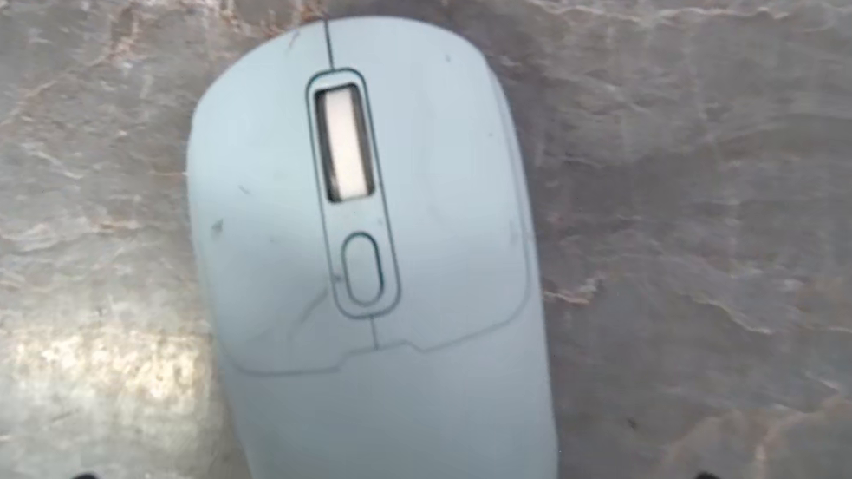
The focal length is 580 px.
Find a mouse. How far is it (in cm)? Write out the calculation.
Position in the image: (359, 197)
Edge pixels: (213, 347), (540, 291)
Apparent span = √((540 − 213)² + (347 − 291)²) = 332 px
True span ≈ 5.5 cm
Depth = focal length × true span / apparent span = 580 × 5.5 / 332 = 9.6 cm
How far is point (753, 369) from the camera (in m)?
0.127
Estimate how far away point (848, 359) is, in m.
0.127
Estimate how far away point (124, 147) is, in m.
0.122
